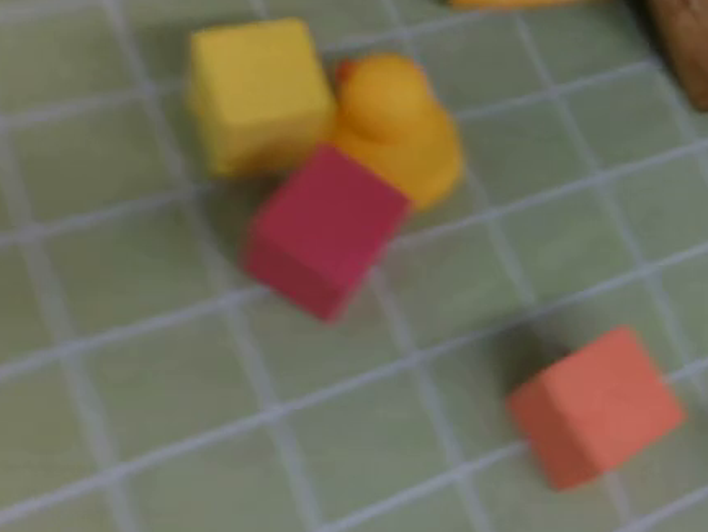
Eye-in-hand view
* **the pink block near (x=321, y=233) - width:** 3.5cm.
* **the pink block near (x=321, y=233) camera depth:** 29.7cm.
* **the yellow cube depth:** 30.9cm.
